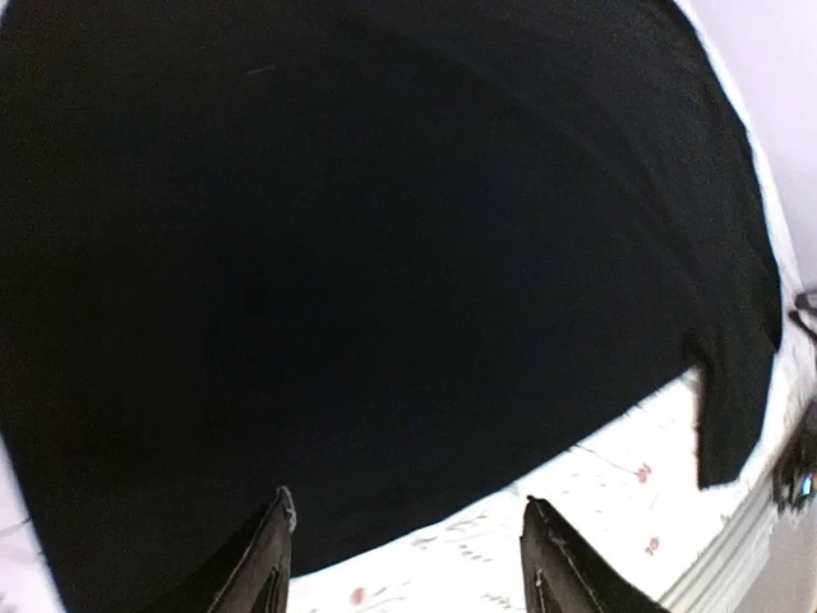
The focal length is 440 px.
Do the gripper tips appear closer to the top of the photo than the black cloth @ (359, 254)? No.
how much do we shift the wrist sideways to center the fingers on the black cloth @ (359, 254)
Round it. Something like 2 centimeters left.
